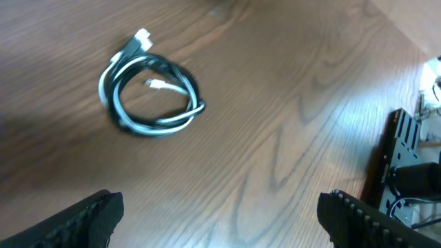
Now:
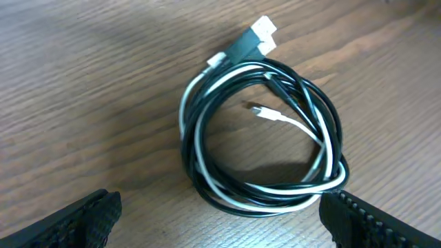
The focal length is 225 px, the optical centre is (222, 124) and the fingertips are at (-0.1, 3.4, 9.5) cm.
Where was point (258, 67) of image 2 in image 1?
[144, 58]
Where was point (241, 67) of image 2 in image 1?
[133, 59]
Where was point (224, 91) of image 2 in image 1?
[126, 75]
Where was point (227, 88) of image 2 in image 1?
[128, 73]
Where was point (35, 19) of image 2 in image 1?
out of view
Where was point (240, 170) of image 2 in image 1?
[148, 118]
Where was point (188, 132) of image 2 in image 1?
[109, 101]
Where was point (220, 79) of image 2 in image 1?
[122, 68]
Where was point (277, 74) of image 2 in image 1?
[157, 61]
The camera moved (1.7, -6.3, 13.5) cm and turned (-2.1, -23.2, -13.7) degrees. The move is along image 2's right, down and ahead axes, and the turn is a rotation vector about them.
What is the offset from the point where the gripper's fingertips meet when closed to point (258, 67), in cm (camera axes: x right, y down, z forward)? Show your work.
Match in image 1: (144, 58)
Lens distortion: small
Without the rotation = (144, 58) rotated by (2.1, 23.2, 13.7) degrees = (255, 46)
Shift in y = 46 − 67 = -21 px
Pixels from centre = 46 − 124 = -78 px
Depth = (focal length × move down − pixels from centre × move ahead) / shift = (225 × (-6.3) − (-78) × 13.5) / (-21) = (-1417.5 − (-1053)) / (-21) = -364.5 / (-21) = 17.4 cm
Right of the camera = (x − centre x) × depth / focal length = (258 − 222) × 17.4 / 225 = 2.8 cm
Down from the camera = (y − centre y) × depth / focal length = (67 − 124) × 17.4 / 225 = -4.4 cm
Offset = (right, down, depth) − fingertips = (2.8, -4.4, 17.4) − (-0.1, 3.4, 9.5) = (2.9, -7.8, 7.9) cm
Is that point where the fingertips would close? no
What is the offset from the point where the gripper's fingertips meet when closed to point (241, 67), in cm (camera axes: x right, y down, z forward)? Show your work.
Match in image 1: (133, 59)
Lens distortion: small
Without the rotation = (133, 59) rotated by (2.1, 23.2, 13.7) degrees = (245, 46)
Shift in y = 46 − 67 = -21 px
Pixels from centre = 46 − 124 = -78 px
Depth = (focal length × move down − pixels from centre × move ahead) / shift = (225 × (-6.3) − (-78) × 13.5) / (-21) = (-1417.5 − (-1053)) / (-21) = -364.5 / (-21) = 17.4 cm
Right of the camera = (x − centre x) × depth / focal length = (241 − 222) × 17.4 / 225 = 1.5 cm
Down from the camera = (y − centre y) × depth / focal length = (67 − 124) × 17.4 / 225 = -4.4 cm
Offset = (right, down, depth) − fingertips = (1.5, -4.4, 17.4) − (-0.1, 3.4, 9.5) = (1.6, -7.8, 7.9) cm
Is that point where the fingertips would close? no
